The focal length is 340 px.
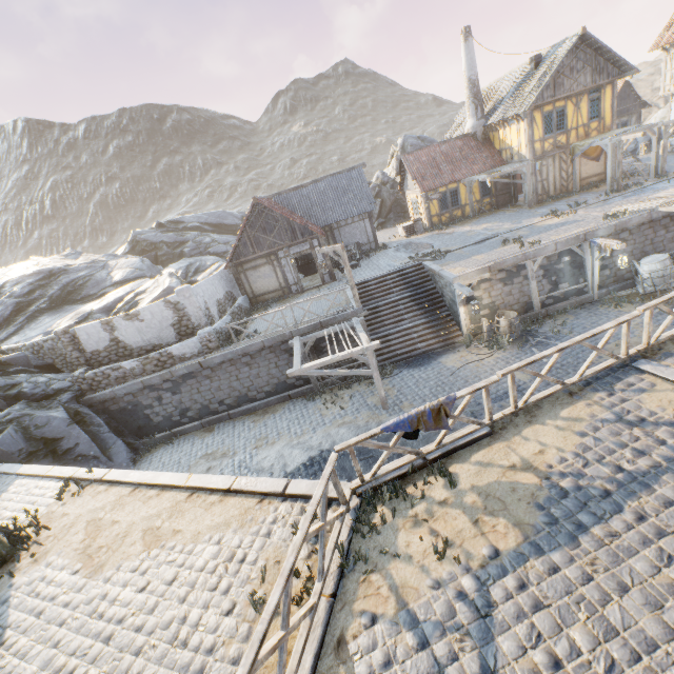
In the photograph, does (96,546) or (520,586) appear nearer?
(520,586)

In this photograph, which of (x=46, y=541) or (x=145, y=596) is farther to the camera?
(x=46, y=541)

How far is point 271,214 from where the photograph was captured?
19.2 metres

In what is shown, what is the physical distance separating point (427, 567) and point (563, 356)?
11.7 metres

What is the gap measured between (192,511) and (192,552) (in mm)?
1079

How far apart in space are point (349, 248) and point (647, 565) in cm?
2389

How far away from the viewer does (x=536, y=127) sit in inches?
849

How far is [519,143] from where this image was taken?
74.3ft

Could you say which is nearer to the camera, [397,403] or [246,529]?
[246,529]

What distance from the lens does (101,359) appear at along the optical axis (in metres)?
16.6

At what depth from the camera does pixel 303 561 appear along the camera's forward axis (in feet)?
18.5

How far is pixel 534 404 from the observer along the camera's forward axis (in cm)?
722

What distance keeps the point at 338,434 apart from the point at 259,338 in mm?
5884

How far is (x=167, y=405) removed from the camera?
1650 centimetres

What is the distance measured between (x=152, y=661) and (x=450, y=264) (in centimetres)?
1742

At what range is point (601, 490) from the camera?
5.25 metres

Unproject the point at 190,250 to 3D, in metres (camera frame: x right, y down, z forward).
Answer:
(-14.60, -8.64, 33.50)

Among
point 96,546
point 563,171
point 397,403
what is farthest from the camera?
point 563,171

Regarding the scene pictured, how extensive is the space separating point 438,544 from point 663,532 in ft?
9.74

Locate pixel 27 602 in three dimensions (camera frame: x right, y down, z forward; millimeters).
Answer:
(-6033, 5191, 6578)

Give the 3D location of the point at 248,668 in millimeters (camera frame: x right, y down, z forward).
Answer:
(-925, 3442, 3502)

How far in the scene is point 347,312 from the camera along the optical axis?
15.7 meters

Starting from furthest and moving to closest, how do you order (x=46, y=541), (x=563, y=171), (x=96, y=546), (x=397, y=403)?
1. (x=563, y=171)
2. (x=397, y=403)
3. (x=46, y=541)
4. (x=96, y=546)
